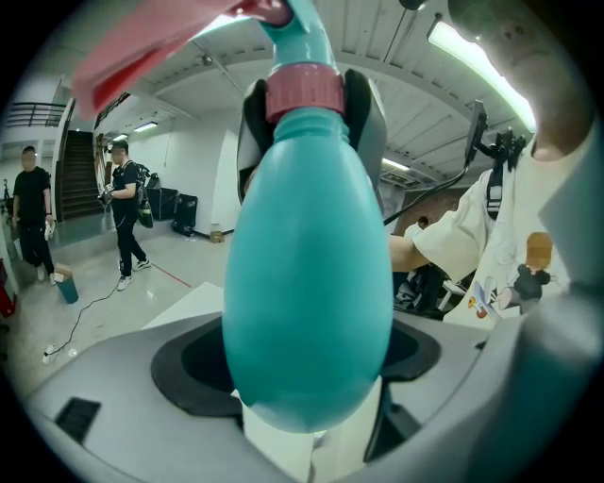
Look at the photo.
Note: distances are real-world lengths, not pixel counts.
The distance from point (211, 126) to point (229, 198) is one hundred eighty-six centimetres.
The distance from point (213, 227) to point (297, 150) is three hundred seventy-eight centimetres.
The distance from point (171, 219) to point (258, 202) is four hundred forty-seven centimetres.
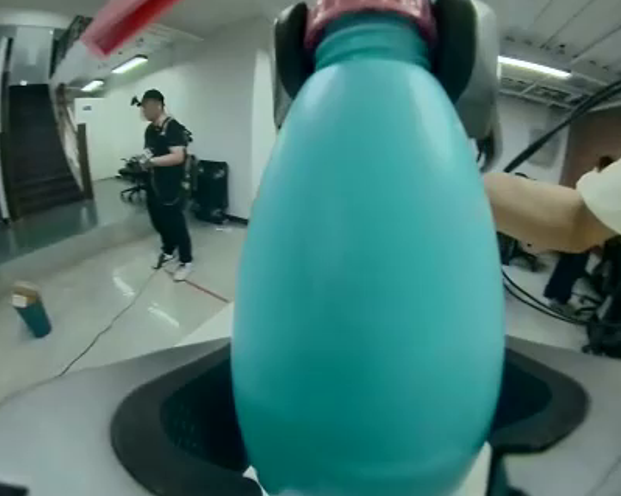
The distance from point (214, 261) to point (234, 192) is one hundred thirty-six centimetres.
The distance from point (260, 115) to point (252, 33) is one hundred twenty-six centimetres.
The distance from point (534, 114) to point (364, 254) is five hundred ninety-eight centimetres.
